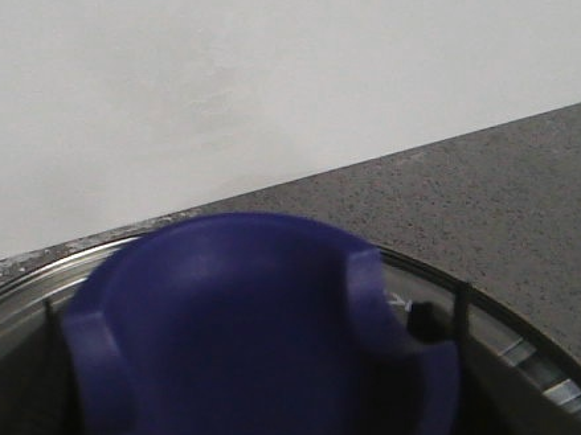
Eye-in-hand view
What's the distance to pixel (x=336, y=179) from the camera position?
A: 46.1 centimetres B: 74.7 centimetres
A: 46.1 centimetres

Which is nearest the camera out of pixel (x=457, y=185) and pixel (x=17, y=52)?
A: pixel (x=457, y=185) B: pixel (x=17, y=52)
B: pixel (x=17, y=52)

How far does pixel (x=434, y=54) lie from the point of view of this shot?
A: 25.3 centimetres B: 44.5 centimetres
B: 44.5 centimetres

